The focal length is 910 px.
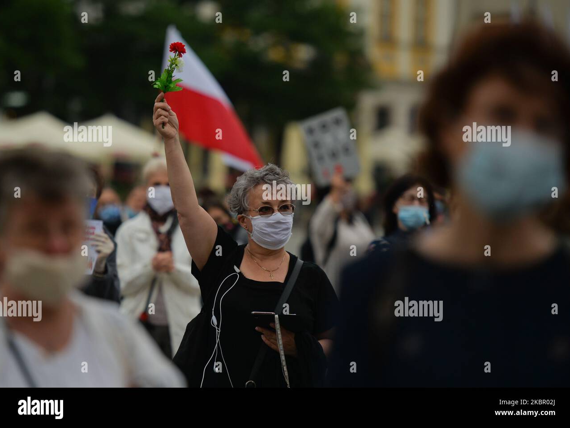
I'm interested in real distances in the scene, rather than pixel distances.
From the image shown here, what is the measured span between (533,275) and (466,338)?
20 centimetres

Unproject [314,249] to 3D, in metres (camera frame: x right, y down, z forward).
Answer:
(0.29, 0.36, 9.02)

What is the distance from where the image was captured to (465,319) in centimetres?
198

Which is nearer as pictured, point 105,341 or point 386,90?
point 105,341

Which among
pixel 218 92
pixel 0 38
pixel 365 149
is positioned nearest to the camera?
pixel 218 92

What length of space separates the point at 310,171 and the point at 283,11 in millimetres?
7535

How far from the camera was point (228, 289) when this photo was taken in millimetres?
4258

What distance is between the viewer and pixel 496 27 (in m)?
2.01

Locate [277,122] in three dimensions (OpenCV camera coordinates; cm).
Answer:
(-32, -390, 3859)

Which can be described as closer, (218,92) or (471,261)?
(471,261)

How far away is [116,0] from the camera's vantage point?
113 feet

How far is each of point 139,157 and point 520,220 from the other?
20.5 metres

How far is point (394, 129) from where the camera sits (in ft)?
156

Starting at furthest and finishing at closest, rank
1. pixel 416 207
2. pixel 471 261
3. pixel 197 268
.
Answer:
1. pixel 416 207
2. pixel 197 268
3. pixel 471 261

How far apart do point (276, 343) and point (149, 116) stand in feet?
127

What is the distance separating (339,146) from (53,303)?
886 centimetres

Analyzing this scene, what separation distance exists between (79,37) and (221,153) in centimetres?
2312

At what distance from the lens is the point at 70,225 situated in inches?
84.1

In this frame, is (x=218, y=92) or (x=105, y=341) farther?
(x=218, y=92)

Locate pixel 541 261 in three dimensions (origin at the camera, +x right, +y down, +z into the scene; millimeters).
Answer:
(556, 103, 1969)

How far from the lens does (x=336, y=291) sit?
4718mm

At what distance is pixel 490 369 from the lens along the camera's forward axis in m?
2.02

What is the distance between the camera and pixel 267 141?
4681cm
